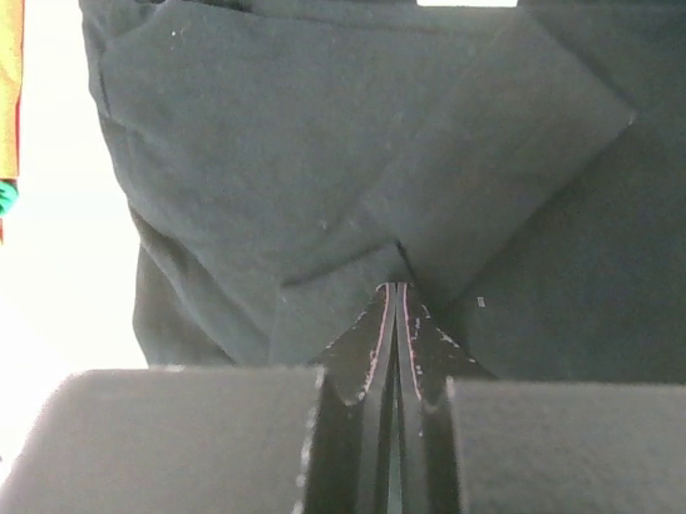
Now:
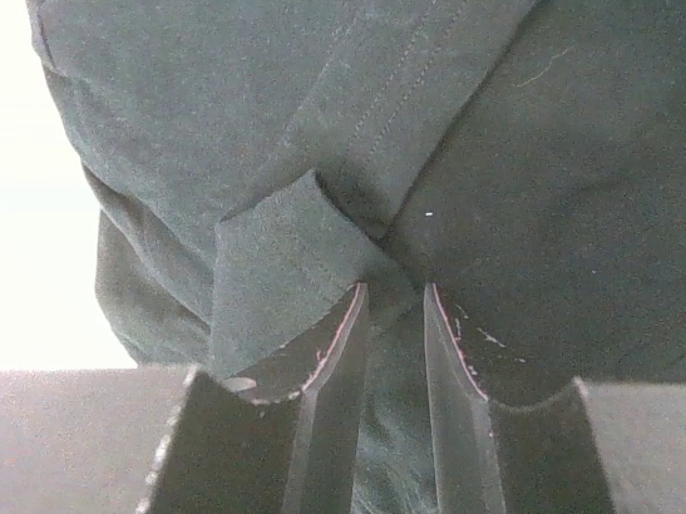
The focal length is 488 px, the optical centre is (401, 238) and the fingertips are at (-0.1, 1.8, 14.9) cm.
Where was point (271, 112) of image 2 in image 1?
[327, 182]
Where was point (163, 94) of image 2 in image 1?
[216, 151]
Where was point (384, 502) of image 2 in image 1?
out of view
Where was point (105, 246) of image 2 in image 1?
[145, 283]
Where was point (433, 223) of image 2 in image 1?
[487, 311]
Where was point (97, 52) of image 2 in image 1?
[154, 104]
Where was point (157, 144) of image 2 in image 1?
[207, 199]
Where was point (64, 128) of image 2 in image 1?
[114, 171]
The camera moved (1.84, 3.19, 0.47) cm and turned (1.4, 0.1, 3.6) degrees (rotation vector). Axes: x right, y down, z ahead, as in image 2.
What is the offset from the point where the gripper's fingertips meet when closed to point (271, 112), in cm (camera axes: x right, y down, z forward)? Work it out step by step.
Same point in image 1: (327, 182)
Lens distortion: small
Without the rotation = (327, 182) rotated by (-1.4, -0.1, -3.6) degrees = (323, 199)
Disparity in y = 199 - 112 = 87 px
Pixels from centre = 199 - 238 = -39 px
Depth = (focal length * move down - pixels from centre * move ahead) / disparity = (488 * 3.19 - (-39) * 0.47) / 87 = (1556.72 - (-18.33)) / 87 = 1575.05 / 87 = 18.1 cm
Right of the camera = (x - centre x) * depth / focal length = (271 - 401) * 18.1 / 488 = -4.8 cm
Down from the camera = (y - centre y) * depth / focal length = (112 - 238) * 18.1 / 488 = -4.7 cm
From the fingertips = (right, down, depth) - fingertips = (-4.8, -4.7, 18.1) - (-0.1, 1.8, 14.9) = (-4.7, -6.5, 3.2) cm
Between the fingers? no
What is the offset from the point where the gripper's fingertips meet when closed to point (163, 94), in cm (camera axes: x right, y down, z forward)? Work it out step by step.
Same point in image 1: (216, 151)
Lens distortion: small
Without the rotation = (216, 151) rotated by (-1.4, -0.1, -3.6) degrees = (211, 175)
Disparity in y = 175 - 94 = 81 px
Pixels from centre = 175 - 238 = -63 px
Depth = (focal length * move down - pixels from centre * move ahead) / disparity = (488 * 3.19 - (-63) * 0.47) / 81 = (1556.72 - (-29.61)) / 81 = 1586.33 / 81 = 19.6 cm
Right of the camera: about -9.7 cm
Down from the camera: about -5.9 cm
From the fingertips = (right, down, depth) - fingertips = (-9.7, -5.9, 19.6) - (-0.1, 1.8, 14.9) = (-9.6, -7.7, 4.7) cm
Between the fingers? no
